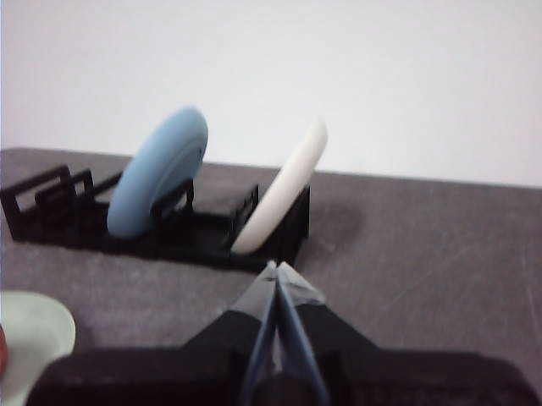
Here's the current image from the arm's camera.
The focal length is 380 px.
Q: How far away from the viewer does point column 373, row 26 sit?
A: Roughly 68.2 cm
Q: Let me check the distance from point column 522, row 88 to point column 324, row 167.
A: Roughly 37.8 cm
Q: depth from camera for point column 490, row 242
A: Roughly 53.5 cm
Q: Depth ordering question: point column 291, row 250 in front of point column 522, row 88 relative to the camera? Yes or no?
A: Yes
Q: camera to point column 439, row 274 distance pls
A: Roughly 46.3 cm
